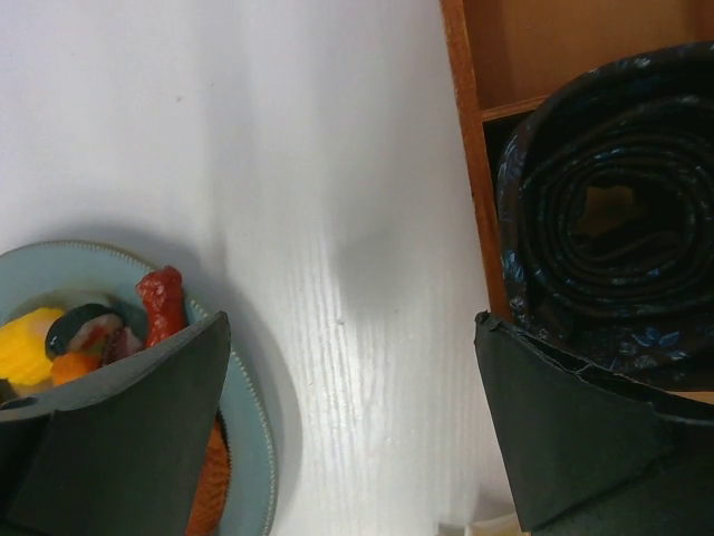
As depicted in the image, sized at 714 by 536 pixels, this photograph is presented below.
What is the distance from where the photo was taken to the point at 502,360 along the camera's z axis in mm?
122

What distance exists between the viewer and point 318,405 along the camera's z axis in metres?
0.22

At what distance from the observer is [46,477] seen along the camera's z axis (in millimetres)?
61

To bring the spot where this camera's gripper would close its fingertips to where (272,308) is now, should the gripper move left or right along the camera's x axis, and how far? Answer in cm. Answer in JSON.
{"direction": "left", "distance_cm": 4.0}

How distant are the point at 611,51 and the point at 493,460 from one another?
18.0cm

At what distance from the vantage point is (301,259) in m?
0.21

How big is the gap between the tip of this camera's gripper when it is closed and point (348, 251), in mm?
61

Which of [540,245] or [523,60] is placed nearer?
[540,245]

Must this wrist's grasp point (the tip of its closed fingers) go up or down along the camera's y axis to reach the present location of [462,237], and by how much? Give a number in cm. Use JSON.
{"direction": "up", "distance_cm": 3.1}

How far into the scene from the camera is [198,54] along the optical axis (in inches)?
8.24

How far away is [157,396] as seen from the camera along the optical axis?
0.09 m

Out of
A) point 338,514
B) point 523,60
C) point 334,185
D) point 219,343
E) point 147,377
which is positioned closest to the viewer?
point 147,377

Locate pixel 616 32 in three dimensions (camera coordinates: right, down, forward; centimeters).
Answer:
(9.9, -9.0, 16.5)

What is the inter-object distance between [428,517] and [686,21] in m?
0.24

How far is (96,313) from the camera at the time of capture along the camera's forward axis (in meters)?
0.21

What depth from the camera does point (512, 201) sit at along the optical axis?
0.13 meters

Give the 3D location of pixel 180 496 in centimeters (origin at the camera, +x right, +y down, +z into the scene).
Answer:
(-4.4, 5.6, 10.6)

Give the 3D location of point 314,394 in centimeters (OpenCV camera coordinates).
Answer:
(-2.2, 6.3, 22.0)

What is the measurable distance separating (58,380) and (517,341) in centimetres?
19.3

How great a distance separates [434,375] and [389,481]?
0.201 feet

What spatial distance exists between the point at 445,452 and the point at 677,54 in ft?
0.58

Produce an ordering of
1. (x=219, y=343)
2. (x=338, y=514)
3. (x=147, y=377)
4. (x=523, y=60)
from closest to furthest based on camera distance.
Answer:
(x=147, y=377) < (x=219, y=343) < (x=523, y=60) < (x=338, y=514)

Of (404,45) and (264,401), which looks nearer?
(404,45)

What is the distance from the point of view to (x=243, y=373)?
20.5 cm

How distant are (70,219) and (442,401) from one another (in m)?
0.22

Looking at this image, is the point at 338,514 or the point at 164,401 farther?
the point at 338,514

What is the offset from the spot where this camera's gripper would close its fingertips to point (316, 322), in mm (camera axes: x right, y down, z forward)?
(-18, 9, 64)
